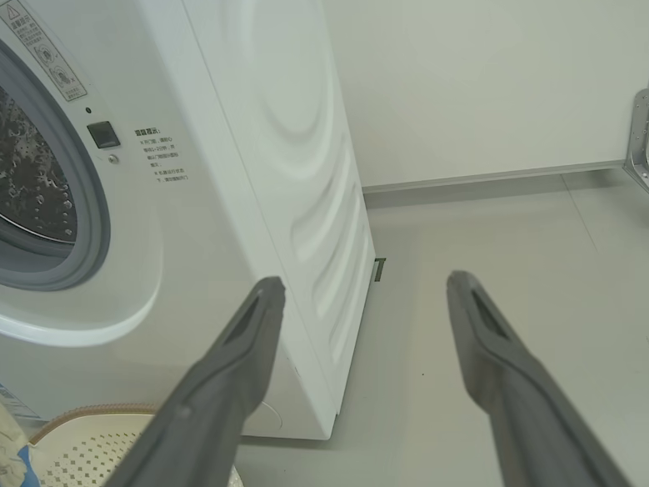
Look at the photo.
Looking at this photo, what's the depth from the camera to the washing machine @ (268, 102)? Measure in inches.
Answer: Somewhere near 17.3 inches.
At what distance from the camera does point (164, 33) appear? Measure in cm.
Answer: The depth is 29.4 centimetres.
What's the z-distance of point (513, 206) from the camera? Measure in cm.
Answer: Roughly 94.1 centimetres.
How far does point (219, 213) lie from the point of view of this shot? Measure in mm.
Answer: That's 362 millimetres.
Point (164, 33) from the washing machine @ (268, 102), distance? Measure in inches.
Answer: About 6.1 inches apart.
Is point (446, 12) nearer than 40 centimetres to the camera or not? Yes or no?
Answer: No.
